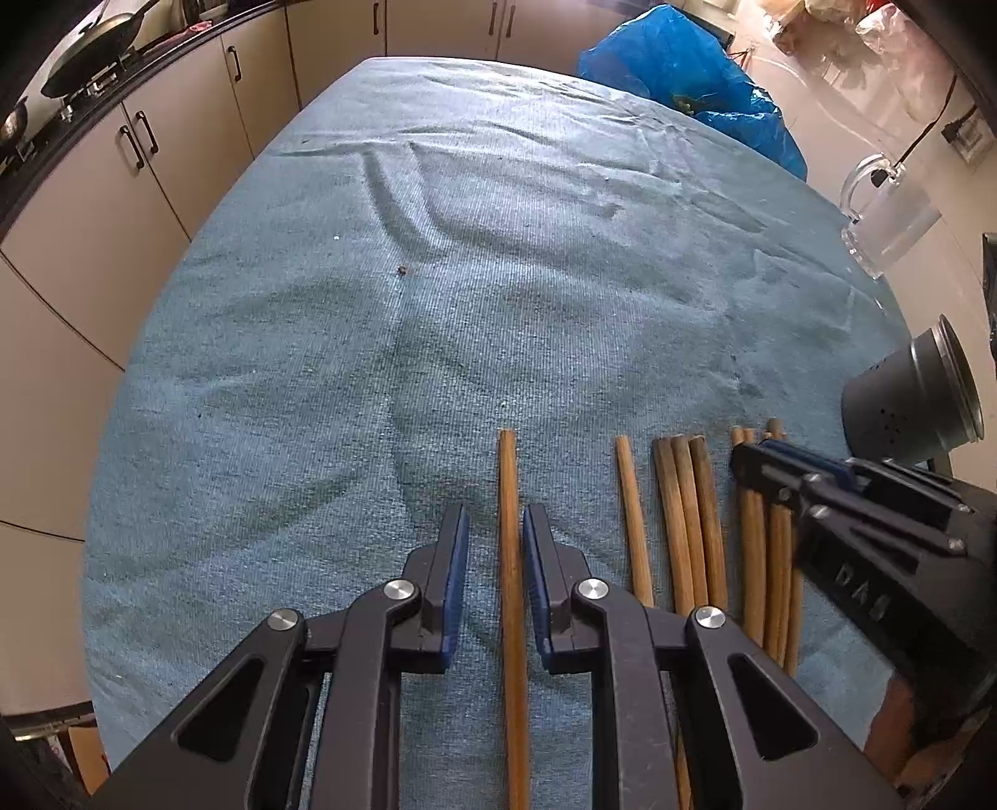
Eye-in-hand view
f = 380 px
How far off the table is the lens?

It's 5.2 inches up.

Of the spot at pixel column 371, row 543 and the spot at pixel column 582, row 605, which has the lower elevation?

The spot at pixel column 371, row 543 is lower.

